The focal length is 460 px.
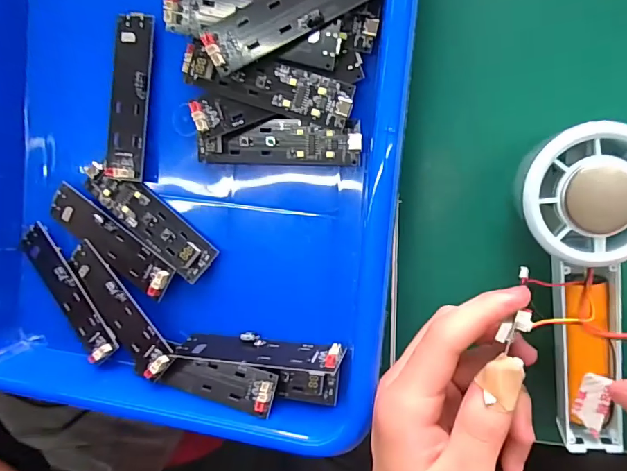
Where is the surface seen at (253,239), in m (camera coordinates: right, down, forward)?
(-0.032, 0.002, 0.263)

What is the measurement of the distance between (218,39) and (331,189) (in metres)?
0.092

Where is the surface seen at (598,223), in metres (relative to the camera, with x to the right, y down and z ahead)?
(0.115, -0.005, 0.169)

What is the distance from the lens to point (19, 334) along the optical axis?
31.7 cm

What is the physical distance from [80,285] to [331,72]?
19.4cm

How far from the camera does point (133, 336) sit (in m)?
0.280

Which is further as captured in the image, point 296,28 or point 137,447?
point 137,447

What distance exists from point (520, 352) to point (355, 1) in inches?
7.29

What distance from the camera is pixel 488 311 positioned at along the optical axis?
0.187 m

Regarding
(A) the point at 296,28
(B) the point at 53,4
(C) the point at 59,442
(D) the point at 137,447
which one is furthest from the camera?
(D) the point at 137,447

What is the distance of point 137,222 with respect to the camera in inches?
11.08

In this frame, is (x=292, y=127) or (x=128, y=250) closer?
(x=292, y=127)

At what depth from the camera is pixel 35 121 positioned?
1.024 ft

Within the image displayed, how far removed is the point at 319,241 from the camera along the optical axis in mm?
253

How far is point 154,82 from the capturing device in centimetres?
27.6

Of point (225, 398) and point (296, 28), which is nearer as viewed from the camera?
point (296, 28)

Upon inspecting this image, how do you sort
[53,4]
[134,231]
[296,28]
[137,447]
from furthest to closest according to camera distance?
[137,447] > [53,4] > [134,231] > [296,28]

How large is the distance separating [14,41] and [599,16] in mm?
336

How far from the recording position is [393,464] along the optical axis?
19.7 centimetres

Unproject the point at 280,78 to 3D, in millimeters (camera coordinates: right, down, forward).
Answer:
(-15, -79, 236)

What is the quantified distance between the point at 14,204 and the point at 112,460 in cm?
36.0

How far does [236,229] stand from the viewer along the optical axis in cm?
26.6

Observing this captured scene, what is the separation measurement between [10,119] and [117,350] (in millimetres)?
149
